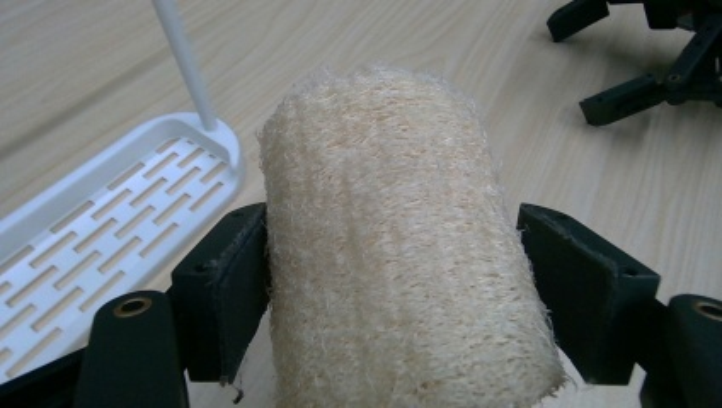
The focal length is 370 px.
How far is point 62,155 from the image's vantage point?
0.686 feet

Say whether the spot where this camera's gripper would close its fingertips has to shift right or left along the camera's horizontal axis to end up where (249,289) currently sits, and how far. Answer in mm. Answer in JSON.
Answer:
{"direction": "left", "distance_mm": 33}

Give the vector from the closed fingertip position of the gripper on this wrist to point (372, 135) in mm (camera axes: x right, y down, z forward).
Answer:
(-8, -20, -47)

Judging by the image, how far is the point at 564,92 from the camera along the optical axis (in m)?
0.27

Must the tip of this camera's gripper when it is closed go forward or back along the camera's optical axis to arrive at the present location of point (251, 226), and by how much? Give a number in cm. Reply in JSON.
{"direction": "back", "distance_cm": 3.3}

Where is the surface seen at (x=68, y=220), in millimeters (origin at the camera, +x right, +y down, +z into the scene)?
(-147, 8, 185)

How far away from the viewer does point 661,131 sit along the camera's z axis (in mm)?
254

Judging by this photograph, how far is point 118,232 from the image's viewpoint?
18.4 centimetres

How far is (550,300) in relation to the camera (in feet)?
0.27

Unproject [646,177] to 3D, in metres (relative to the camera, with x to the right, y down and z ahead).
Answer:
(0.179, -0.017, 0.230)

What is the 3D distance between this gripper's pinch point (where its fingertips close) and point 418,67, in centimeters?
19.6

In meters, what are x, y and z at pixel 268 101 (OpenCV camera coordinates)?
(-0.061, -0.068, 0.242)

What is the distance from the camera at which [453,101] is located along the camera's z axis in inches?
2.94

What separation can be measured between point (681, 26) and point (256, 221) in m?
0.30

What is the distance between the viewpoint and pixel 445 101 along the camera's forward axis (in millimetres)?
73

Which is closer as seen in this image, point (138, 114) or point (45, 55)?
point (138, 114)

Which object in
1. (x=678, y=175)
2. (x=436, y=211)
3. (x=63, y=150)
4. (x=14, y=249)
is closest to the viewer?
(x=436, y=211)

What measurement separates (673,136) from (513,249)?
27.1cm

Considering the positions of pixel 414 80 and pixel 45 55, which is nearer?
pixel 414 80

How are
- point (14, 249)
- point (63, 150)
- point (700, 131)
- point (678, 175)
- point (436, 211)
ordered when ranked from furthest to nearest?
point (700, 131)
point (678, 175)
point (63, 150)
point (14, 249)
point (436, 211)

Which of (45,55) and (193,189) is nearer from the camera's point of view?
(193,189)

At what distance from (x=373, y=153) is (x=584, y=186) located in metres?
0.21

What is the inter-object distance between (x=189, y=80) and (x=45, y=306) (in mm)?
120

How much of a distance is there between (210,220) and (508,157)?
0.18 m

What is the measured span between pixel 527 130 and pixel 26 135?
308mm

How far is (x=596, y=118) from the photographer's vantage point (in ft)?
0.79

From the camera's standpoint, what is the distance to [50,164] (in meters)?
0.20
